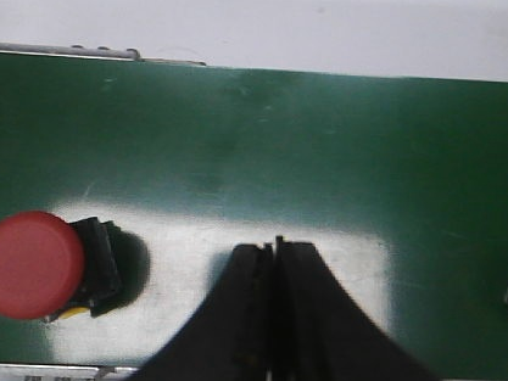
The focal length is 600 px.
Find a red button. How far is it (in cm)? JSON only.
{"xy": [27, 267], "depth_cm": 23.2}
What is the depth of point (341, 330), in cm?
8.3
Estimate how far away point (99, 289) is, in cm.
25.8
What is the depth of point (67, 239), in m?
0.236
